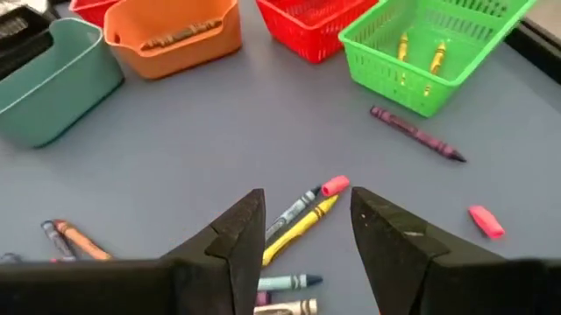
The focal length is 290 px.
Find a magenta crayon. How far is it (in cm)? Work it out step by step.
Pixel: (441, 147)
Opposite edges: (372, 109), (465, 161)
Span in the image = sqrt((465 - 372)**2 + (161 - 109)**2) = 107 px
Real span ~ 8.9 cm
Depth = focal length * real span / span in the image = 290 * 8.9 / 107 = 24.1 cm
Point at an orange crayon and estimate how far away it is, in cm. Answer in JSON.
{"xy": [65, 227], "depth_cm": 24.3}
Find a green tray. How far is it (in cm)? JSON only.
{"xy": [470, 24], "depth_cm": 30.0}
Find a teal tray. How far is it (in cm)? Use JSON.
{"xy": [65, 81], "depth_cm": 29.2}
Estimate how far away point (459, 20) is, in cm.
30.5
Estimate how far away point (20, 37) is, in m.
0.404
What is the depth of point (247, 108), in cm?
30.3
